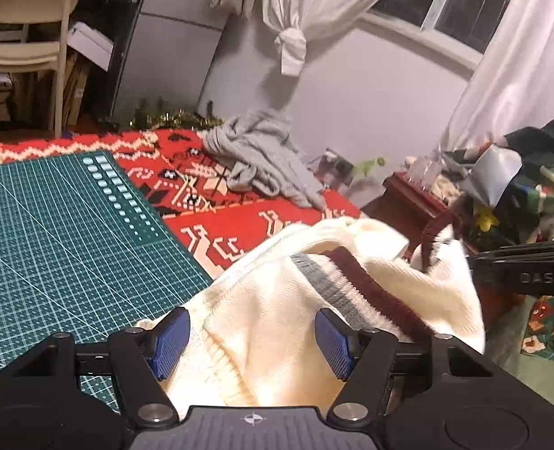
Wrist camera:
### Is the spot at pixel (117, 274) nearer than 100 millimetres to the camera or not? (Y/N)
N

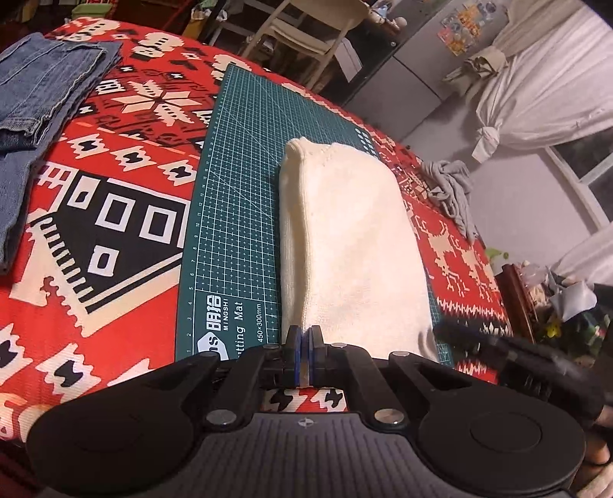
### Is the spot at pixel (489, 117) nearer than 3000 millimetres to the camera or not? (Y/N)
Y

